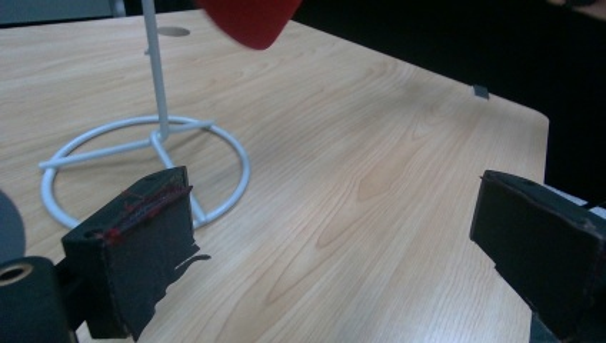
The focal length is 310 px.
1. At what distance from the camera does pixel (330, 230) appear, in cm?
21.1 cm
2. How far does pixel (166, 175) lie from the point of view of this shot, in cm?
8.1 cm
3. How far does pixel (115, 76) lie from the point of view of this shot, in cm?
33.0 cm
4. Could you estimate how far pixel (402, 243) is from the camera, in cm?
21.2 cm
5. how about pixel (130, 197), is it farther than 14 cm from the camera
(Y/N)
N
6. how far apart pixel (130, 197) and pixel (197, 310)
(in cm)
10.8 cm
